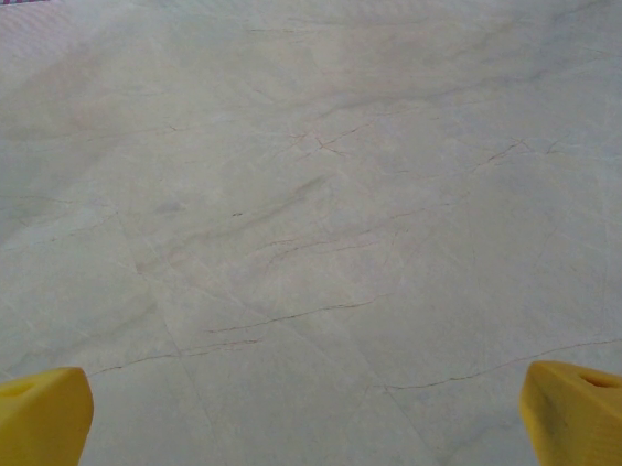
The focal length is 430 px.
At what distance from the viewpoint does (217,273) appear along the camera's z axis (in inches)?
7.10

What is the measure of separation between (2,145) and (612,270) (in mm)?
310

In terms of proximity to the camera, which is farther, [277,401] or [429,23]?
[429,23]

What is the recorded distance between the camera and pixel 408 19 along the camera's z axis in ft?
0.977

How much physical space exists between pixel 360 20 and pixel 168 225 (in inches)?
8.06

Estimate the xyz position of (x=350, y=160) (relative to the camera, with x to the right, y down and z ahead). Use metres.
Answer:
(0.019, -0.036, 0.217)

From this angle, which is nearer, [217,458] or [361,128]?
[217,458]

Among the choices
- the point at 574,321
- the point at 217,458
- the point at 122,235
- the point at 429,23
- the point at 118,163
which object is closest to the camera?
the point at 217,458

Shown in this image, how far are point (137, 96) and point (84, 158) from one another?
0.057 meters

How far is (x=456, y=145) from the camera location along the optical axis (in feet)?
0.716

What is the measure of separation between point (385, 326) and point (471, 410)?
0.039m

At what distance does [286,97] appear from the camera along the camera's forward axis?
9.92 inches

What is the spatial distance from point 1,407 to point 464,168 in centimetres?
19.6

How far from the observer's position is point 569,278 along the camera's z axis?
0.558ft

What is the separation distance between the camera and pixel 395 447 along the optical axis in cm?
13.7

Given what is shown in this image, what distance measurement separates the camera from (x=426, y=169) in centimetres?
21.0

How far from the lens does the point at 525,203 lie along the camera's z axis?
193 mm

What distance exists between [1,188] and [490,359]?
0.799 feet

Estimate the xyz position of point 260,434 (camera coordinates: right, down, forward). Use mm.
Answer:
(-16, 66, 142)

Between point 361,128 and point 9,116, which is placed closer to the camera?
point 361,128

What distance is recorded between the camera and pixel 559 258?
17.5cm

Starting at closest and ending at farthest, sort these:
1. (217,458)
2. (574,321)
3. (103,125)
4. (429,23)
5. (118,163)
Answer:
1. (217,458)
2. (574,321)
3. (118,163)
4. (103,125)
5. (429,23)

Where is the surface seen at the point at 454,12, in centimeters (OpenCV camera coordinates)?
(10.0, -15.4, 30.0)
